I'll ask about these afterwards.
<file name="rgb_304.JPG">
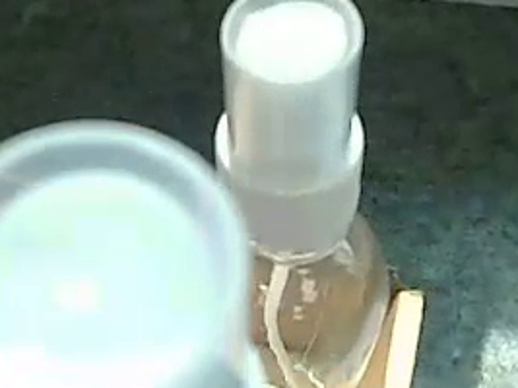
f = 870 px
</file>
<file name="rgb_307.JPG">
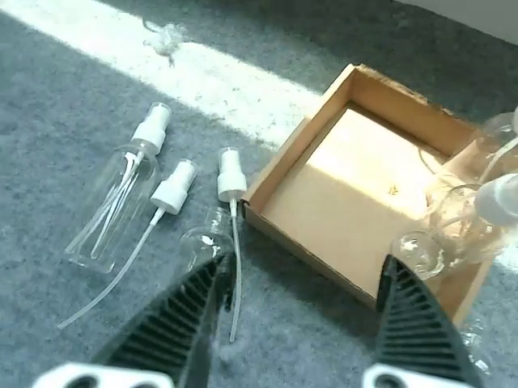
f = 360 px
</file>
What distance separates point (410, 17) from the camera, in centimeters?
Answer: Roughly 37.6 centimetres
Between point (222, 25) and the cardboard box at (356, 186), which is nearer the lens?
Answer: The cardboard box at (356, 186)
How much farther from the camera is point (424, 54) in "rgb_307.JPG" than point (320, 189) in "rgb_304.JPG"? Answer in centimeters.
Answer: 22.9 centimetres
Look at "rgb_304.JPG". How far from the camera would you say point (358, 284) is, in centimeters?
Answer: Roughly 15.7 centimetres
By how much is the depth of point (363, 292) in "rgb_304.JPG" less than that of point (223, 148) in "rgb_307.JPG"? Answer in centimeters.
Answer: 13.4 centimetres
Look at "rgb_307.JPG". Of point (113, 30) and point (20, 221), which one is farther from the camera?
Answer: Point (113, 30)
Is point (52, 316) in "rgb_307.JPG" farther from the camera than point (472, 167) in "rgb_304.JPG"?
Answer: No
